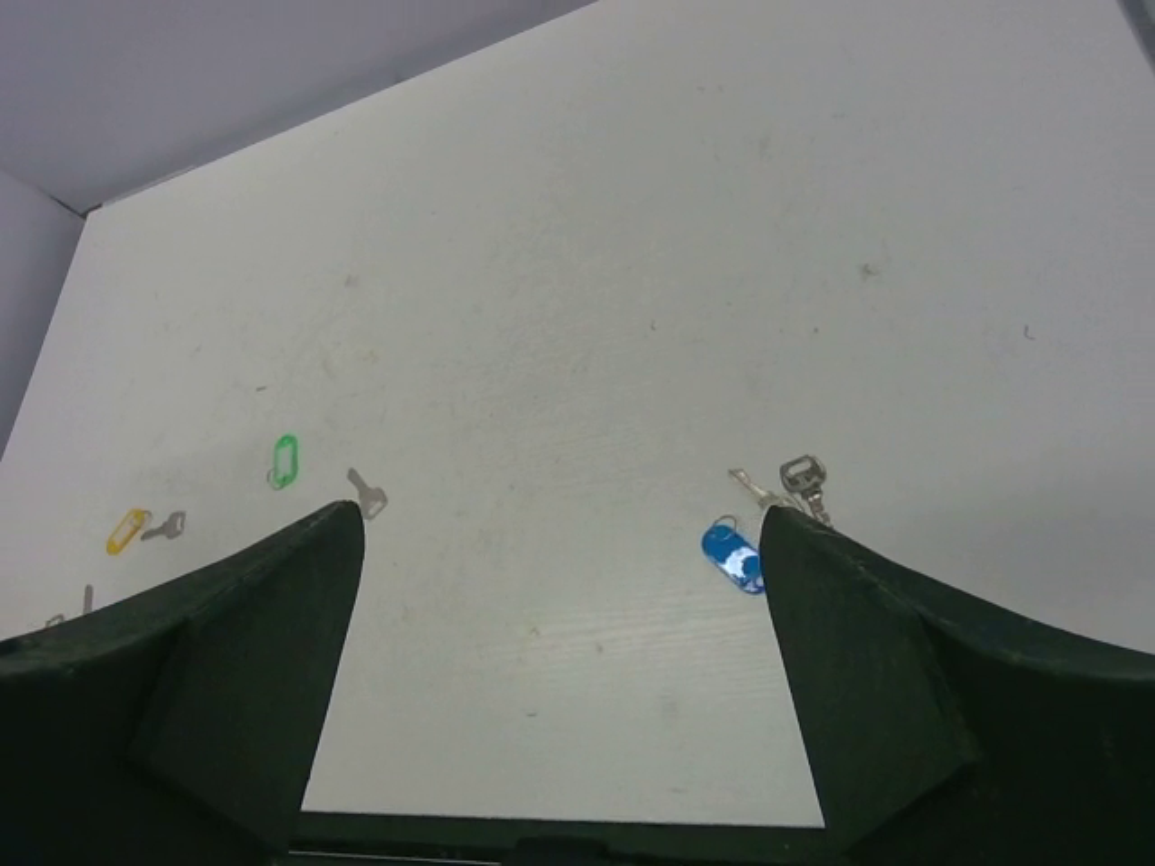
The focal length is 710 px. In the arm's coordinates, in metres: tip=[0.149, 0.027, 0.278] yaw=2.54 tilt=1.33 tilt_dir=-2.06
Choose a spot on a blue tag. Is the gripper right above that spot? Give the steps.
Blue tag: at (735, 558)
Spot straight below the gripper: (777, 665)
Offset right in the picture ≈ -0.017 m
Offset up in the picture ≈ 0.061 m
Picture right, in the arm's axes = (cos(yaw), sin(yaw)) = (cos(2.54), sin(2.54)) = (-0.824, 0.566)
Picture up, in the arm's axes = (-sin(yaw), cos(yaw)) = (-0.566, -0.824)
Move = offset right × picture right + offset up × picture up = -0.017 × (-0.824, 0.566) + 0.061 × (-0.566, -0.824) = (-0.021, -0.060) m
Target = tip + move = (0.149, 0.027) + (-0.021, -0.060) = (0.128, -0.033) m
Length of the move = √((-0.021)² + (-0.060)²) = 0.064 m
Lined up (within 0.02 m)? 0.064 ≥ 0.02, so no
